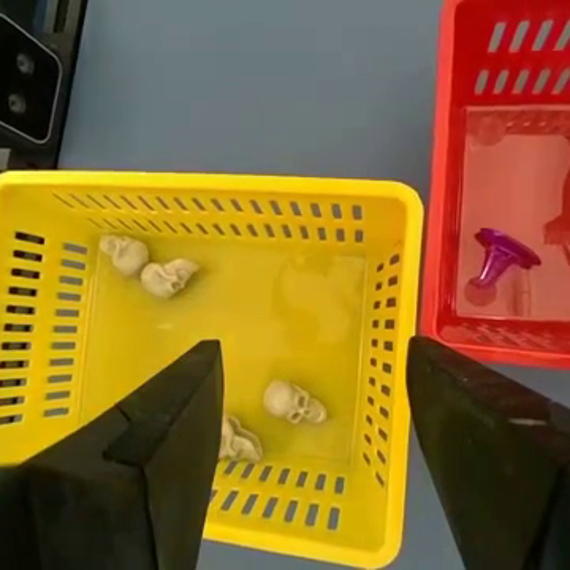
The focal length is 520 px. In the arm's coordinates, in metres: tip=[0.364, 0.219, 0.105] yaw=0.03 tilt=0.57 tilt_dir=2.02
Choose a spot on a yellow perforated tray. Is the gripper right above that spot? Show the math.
Yellow perforated tray: pixel (30, 349)
Going straight down, the gripper lands at: (354, 371)
Gap right in the picture ≈ -0.123 m
Gap up in the picture ≈ 0.009 m
Picture right, in the arm's axes = (cos(yaw), sin(yaw)) = (cos(0.03), sin(0.03)) = (1.000, 0.030)
Picture up, in the arm's axes = (-sin(yaw), cos(yaw)) = (-0.030, 1.000)
Move = gap right × picture right + gap up × picture up = -0.123 × (1.000, 0.030) + 0.009 × (-0.030, 1.000) = (-0.123, 0.005) m
Target = tip + move = (0.364, 0.219) + (-0.123, 0.005) = (0.241, 0.224) m
Length of the move = √((-0.123)² + 0.005²) = 0.123 m
Lined up (within 0.02 m)? 0.123 ≥ 0.02, so no
